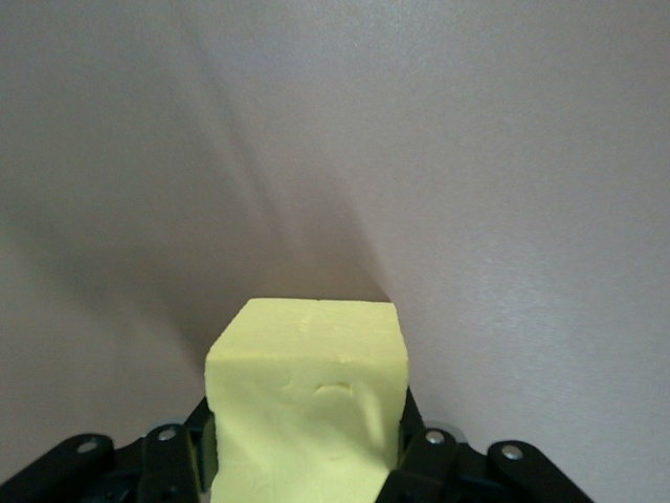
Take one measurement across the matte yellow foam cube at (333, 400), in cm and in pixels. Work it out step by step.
Real span: about 6.0 cm
Opposite edges: (208, 400), (404, 400)
Apparent span = 404 - 208 = 196 px
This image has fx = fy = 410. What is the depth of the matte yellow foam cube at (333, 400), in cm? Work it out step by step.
Depth = focal length * real span / apparent span = 410 * 6.0 / 196 = 12.6 cm
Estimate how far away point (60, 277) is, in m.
0.18
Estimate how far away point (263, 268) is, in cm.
17.7
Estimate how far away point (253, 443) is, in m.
0.12
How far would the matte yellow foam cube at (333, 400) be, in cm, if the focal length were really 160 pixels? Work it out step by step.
Depth = focal length * real span / apparent span = 160 * 6.0 / 196 = 4.9 cm
